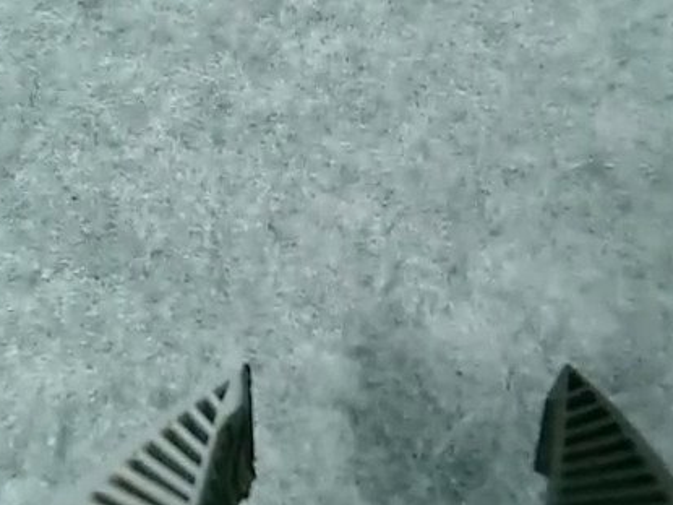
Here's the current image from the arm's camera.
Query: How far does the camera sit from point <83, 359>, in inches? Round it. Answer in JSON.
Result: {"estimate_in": 6}
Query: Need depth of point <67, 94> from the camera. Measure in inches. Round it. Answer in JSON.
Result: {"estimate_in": 7}
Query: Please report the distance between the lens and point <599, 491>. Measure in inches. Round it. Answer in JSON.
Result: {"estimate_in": 4}
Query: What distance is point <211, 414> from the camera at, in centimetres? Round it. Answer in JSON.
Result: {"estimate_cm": 11}
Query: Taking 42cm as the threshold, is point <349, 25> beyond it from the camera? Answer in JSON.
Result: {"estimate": false}
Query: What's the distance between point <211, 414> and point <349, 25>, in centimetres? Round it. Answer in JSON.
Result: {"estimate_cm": 10}
